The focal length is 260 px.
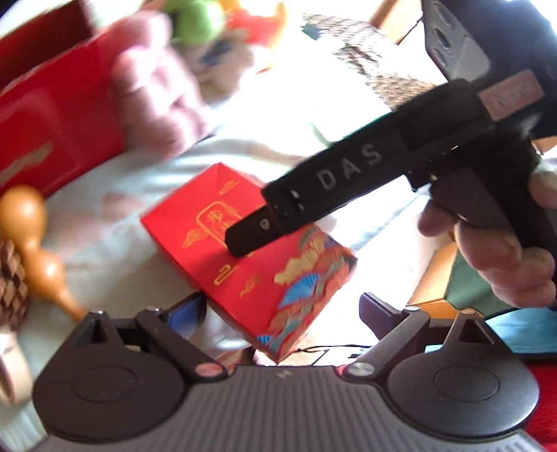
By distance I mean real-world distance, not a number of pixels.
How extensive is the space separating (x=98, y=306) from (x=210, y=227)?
0.348 feet

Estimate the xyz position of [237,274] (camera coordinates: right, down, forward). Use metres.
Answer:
(-0.026, 0.022, 0.130)

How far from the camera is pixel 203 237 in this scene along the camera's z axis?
0.137 m

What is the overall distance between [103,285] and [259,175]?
160 millimetres

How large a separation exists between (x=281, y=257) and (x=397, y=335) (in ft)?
0.248

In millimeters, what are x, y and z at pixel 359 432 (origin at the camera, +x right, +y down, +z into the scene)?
(14, 40, 39)

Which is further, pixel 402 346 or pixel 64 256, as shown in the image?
pixel 64 256

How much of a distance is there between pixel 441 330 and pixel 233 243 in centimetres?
10.3

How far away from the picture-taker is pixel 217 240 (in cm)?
13.7

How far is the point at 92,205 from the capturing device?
0.547 feet

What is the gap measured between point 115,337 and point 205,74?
286mm

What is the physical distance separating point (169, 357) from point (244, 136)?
0.215 metres

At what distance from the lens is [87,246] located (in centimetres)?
15.3

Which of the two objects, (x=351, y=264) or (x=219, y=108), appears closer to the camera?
(x=351, y=264)

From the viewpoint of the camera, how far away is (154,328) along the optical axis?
7.8 cm

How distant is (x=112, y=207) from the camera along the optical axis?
6.75 inches

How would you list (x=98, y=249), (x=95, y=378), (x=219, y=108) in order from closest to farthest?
(x=95, y=378)
(x=98, y=249)
(x=219, y=108)

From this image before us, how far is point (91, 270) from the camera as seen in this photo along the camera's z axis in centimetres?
14.8

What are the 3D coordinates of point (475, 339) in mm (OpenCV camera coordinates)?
(71, 40, 72)

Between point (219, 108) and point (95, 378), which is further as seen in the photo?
point (219, 108)

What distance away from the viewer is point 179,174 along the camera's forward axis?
204 mm

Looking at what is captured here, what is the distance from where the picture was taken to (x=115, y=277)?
15.3 centimetres

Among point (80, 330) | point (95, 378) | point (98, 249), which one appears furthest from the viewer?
point (98, 249)
